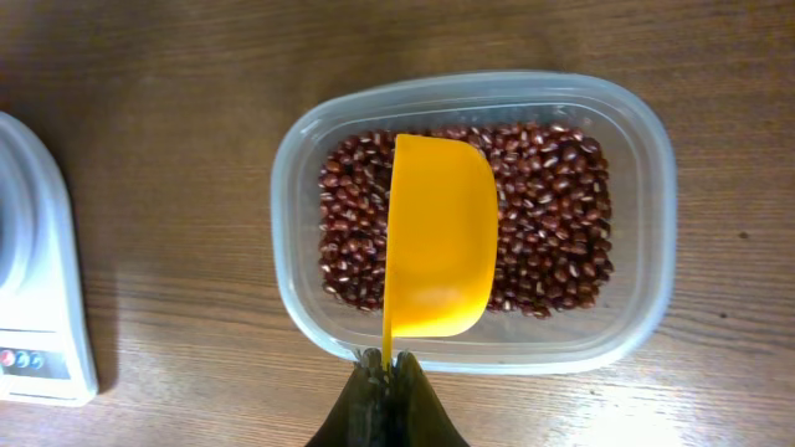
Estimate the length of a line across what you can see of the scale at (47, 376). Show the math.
Real span ~ 18.7 cm
Edge pixels: (48, 153), (48, 404)
Span in pixels = 404 - 153 = 251 px
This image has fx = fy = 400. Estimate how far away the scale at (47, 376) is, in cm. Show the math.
Distance = focal length * real span / span in pixels = 400 * 18.7 / 251 = 29.8 cm
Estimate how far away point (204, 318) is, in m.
0.28
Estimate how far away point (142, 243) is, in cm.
28.6
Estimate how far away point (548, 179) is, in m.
0.19
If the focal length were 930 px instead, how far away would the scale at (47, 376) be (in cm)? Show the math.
Distance = focal length * real span / span in pixels = 930 * 18.7 / 251 = 69.3 cm
